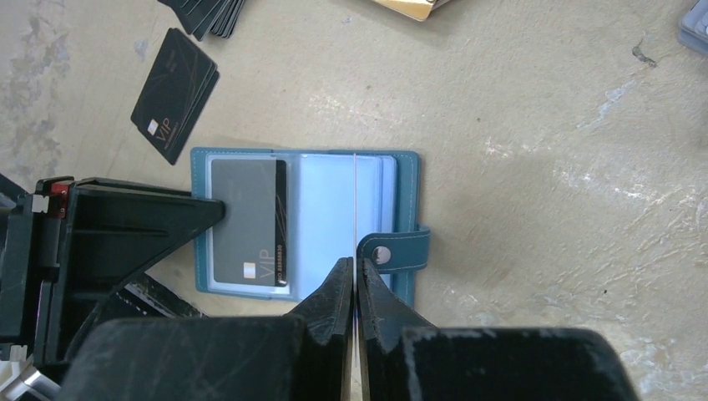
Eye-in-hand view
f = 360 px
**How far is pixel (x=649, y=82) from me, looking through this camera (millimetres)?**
166 mm.

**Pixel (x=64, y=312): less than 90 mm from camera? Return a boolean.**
False

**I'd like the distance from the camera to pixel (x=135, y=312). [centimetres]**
32.0 cm.

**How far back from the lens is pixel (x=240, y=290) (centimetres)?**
25.3 cm.

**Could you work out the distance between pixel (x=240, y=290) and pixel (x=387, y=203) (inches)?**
4.9 in.

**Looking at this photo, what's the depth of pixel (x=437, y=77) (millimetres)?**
204 mm.

